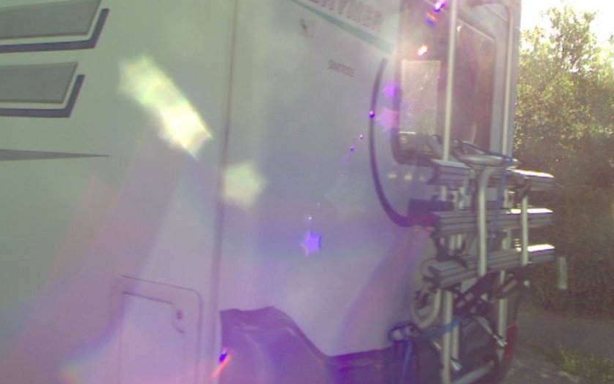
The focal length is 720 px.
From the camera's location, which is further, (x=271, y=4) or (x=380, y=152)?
(x=380, y=152)

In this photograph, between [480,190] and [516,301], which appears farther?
[516,301]

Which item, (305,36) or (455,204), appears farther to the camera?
(455,204)

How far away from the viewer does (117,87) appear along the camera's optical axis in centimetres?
214

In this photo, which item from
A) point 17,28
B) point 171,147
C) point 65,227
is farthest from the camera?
point 17,28

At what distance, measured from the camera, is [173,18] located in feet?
6.61

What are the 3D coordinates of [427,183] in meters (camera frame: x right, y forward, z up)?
(0.47, 2.76, 0.03)

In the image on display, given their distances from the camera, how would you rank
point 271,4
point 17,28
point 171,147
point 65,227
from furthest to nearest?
point 17,28 → point 65,227 → point 171,147 → point 271,4

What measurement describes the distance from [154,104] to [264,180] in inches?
17.0

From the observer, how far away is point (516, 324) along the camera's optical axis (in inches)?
133

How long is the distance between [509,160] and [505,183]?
440 mm

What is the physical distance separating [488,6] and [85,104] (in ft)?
5.37

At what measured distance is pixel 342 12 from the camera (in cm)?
211

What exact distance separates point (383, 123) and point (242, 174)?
0.66 metres

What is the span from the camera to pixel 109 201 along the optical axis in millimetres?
2135

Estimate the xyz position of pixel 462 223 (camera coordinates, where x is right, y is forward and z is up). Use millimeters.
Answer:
(517, 2373, -100)

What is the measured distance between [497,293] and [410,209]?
1.69 feet

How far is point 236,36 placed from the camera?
192cm

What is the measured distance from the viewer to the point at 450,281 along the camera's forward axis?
2296 millimetres

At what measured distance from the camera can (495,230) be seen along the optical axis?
8.03ft

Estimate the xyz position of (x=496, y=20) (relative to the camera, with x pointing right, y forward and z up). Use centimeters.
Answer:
(86, 322, 74)

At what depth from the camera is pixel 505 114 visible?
2747mm

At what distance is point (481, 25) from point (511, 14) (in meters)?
0.35
